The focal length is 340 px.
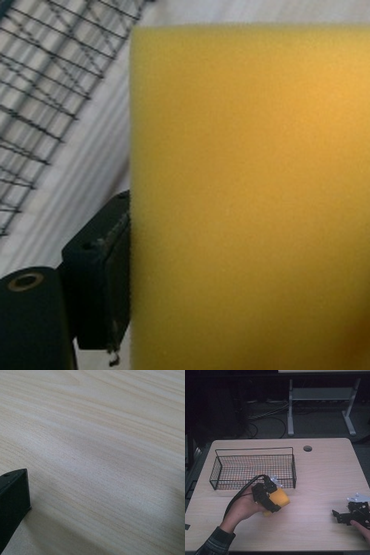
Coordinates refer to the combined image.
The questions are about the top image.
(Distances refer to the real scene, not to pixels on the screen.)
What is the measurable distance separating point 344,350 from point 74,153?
158 mm

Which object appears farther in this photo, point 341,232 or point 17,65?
point 17,65

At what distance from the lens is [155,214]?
0.071 meters

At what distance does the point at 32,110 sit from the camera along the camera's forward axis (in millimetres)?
189

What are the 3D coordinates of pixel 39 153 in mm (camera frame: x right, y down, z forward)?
(-74, -16, 187)

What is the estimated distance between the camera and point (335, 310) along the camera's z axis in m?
0.065

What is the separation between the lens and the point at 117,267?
0.231 feet

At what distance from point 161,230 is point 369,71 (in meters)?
0.054

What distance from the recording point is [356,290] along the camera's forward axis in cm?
6.5

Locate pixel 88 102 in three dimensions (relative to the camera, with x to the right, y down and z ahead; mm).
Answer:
(-50, -44, 187)

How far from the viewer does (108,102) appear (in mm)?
186

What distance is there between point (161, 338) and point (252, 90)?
0.054 metres

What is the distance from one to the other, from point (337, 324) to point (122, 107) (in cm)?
15.3

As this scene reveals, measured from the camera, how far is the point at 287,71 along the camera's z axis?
0.065 m

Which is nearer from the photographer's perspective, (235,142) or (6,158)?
(235,142)

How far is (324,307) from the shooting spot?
0.065 metres
